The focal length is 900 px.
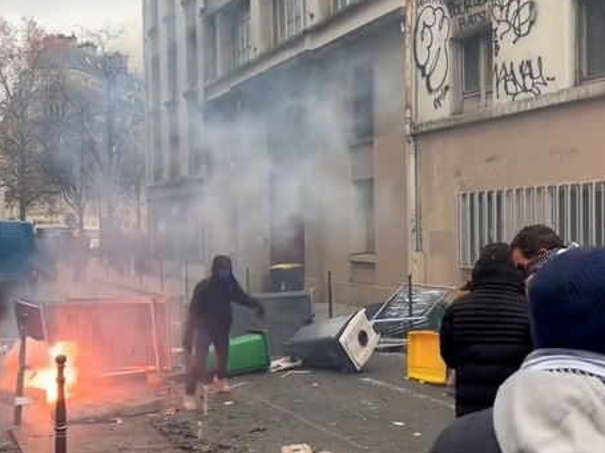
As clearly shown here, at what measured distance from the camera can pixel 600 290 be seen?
1.44 meters

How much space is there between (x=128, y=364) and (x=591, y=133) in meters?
6.42

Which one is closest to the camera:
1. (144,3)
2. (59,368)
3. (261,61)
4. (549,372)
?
(549,372)

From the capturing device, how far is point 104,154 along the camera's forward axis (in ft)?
108

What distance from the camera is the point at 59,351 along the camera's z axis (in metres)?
9.21

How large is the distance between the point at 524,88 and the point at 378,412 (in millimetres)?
6304

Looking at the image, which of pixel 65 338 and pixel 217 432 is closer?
pixel 217 432

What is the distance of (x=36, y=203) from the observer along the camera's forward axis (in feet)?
174

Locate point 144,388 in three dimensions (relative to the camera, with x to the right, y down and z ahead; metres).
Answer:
(-1.68, 1.73, 9.73)

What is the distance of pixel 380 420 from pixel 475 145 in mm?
7153

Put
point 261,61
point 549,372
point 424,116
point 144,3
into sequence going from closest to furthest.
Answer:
point 549,372
point 424,116
point 261,61
point 144,3

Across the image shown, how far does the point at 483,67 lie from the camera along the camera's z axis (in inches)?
558

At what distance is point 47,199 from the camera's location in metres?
46.8

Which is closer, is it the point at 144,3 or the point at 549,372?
the point at 549,372

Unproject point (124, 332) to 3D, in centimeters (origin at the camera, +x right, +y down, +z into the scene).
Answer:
(-191, 114, 980)

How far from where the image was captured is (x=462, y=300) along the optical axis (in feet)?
12.9

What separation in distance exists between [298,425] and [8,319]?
37.2 feet

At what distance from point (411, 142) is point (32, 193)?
29.5m

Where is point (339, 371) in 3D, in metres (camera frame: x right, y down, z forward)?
(0.44, 1.70, 10.58)

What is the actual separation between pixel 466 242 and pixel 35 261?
11.0 metres

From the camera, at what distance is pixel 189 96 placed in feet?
92.3

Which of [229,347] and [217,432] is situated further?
[229,347]

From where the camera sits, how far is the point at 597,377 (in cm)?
140
